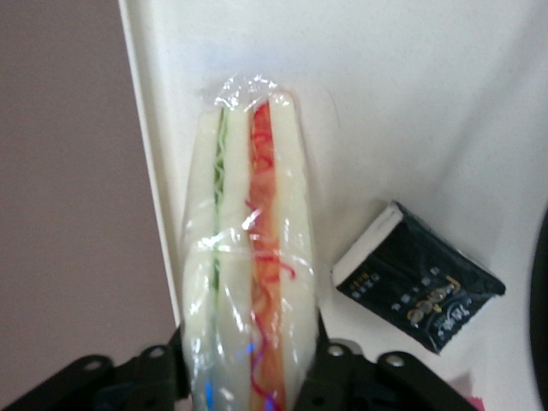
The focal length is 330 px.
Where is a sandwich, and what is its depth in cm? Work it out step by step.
Position in the image: (248, 257)
Edge pixels: (183, 245), (312, 245)
Span in pixels = 312 - 183 = 129 px
Real span ≈ 4.9 cm
Depth = focal length · real span / span in pixels = 330 · 4.9 / 129 = 12.5 cm
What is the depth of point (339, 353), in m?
0.104
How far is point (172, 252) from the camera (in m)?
0.195
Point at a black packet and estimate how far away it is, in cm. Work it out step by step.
Position in the image: (417, 278)
Edge pixels: (359, 240), (467, 322)
Span in pixels = √((467 - 359)² + (322 - 240)²) = 136 px
Real span ≈ 6.8 cm
Depth = focal length · real span / span in pixels = 330 · 6.8 / 136 = 16.5 cm
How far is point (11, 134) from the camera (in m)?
0.177
